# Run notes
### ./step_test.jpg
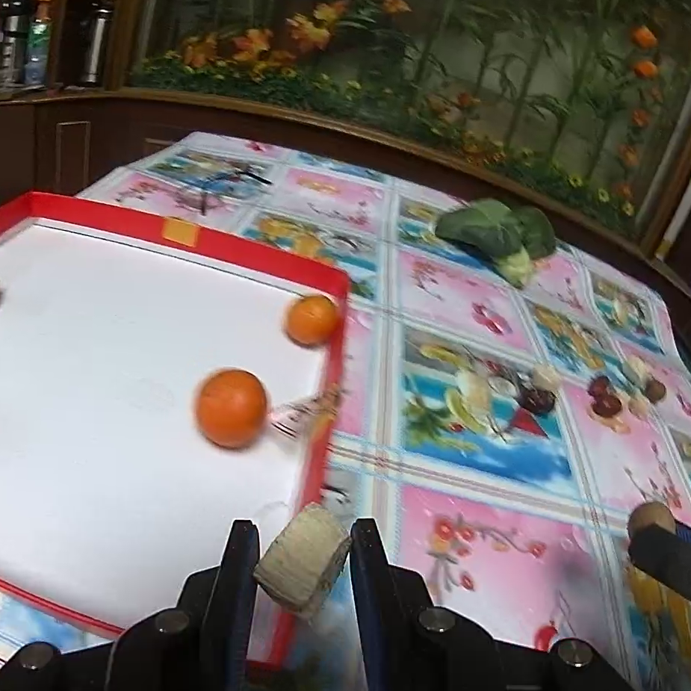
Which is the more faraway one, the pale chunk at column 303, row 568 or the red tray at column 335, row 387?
The red tray.

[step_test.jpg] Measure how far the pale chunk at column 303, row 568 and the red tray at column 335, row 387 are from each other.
Approximately 0.124 m.

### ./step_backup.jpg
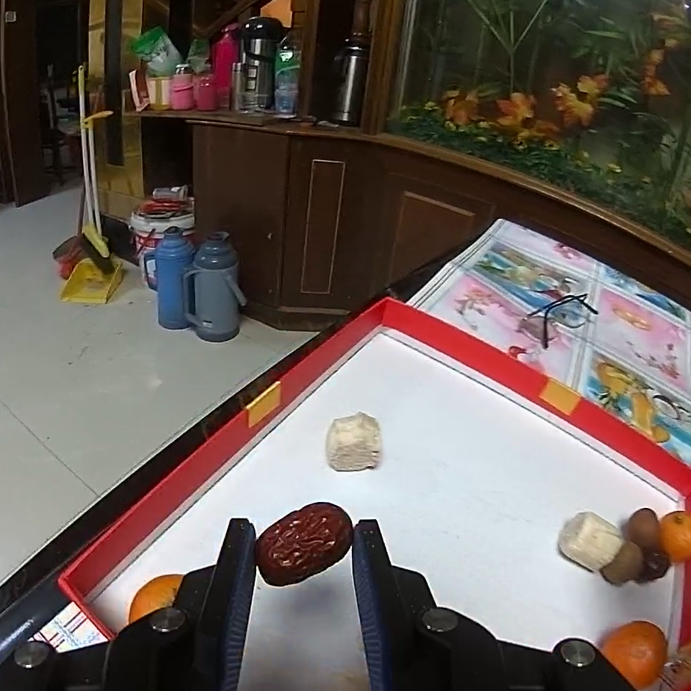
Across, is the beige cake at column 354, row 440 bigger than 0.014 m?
Yes.

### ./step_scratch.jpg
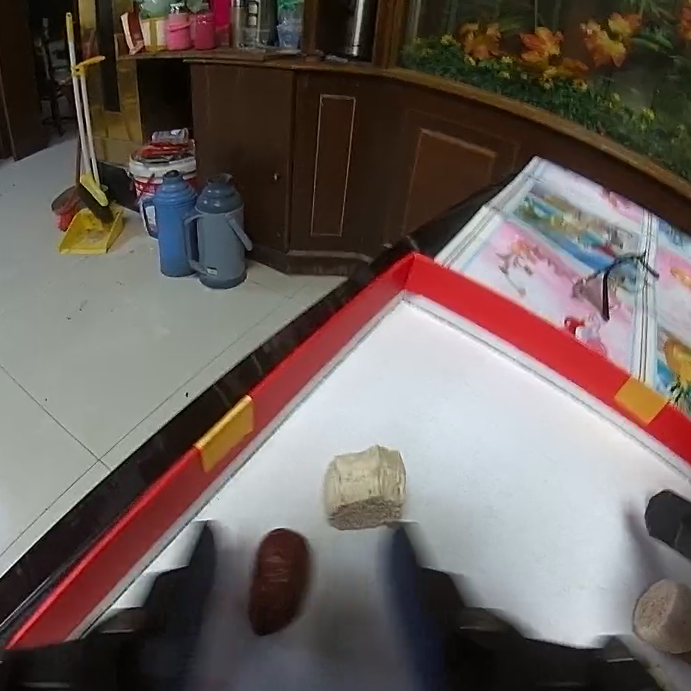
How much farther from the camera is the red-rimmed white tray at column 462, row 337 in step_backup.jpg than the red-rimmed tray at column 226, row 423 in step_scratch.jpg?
0.144 m.

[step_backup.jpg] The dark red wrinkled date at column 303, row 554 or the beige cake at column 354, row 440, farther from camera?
The beige cake.

